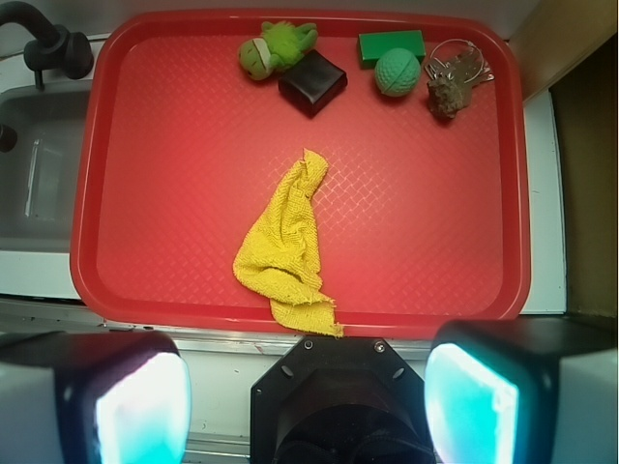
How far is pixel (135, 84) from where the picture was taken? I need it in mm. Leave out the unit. 307
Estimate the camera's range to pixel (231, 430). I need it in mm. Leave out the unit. 283
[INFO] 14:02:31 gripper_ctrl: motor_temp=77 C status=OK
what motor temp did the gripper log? The gripper motor temp was logged as 77 C.
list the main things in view Tray, cloth, plush toy, dark square object, green block, textured ball, brownish lump, sink, faucet, gripper
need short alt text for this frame Wrist camera view of a tray holding a cloth and several small objects, next to a sink.
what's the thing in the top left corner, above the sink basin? It's a dark faucet.
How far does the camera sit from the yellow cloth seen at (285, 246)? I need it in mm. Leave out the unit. 277
